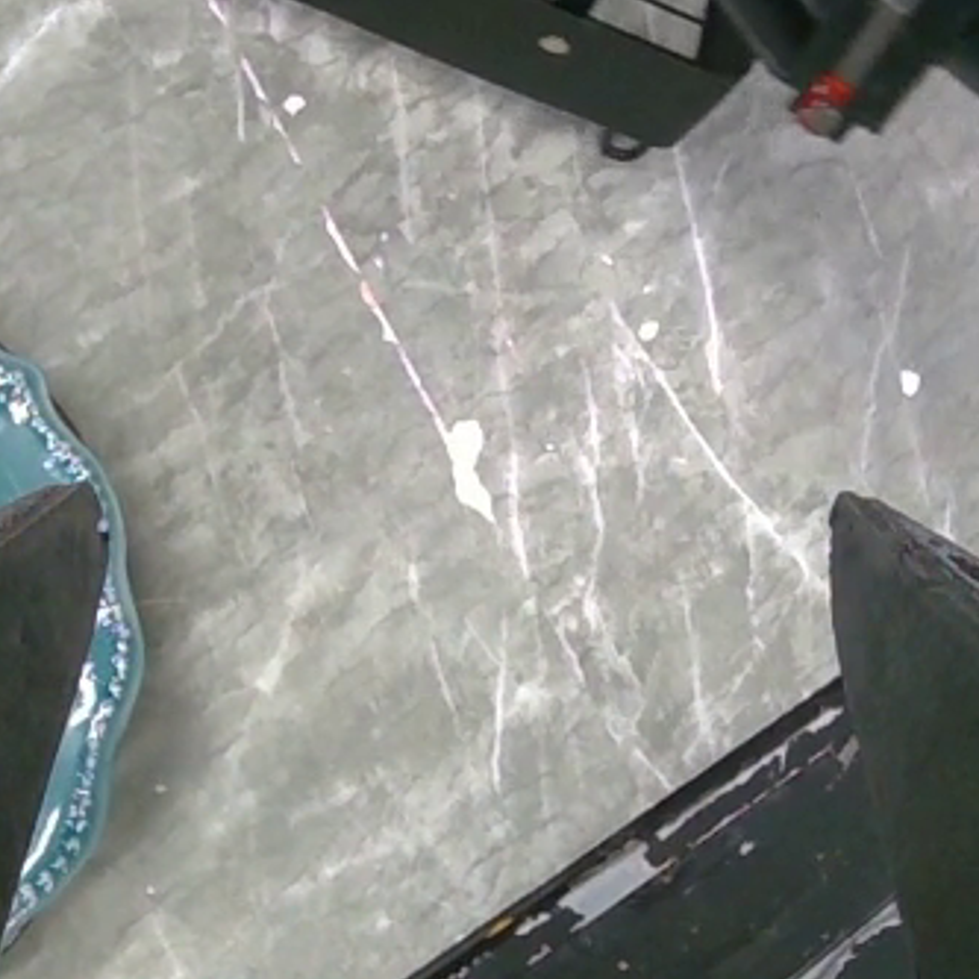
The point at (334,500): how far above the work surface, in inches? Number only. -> 0.0
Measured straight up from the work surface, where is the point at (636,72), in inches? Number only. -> 2.1
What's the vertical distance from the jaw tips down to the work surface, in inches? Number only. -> 9.4
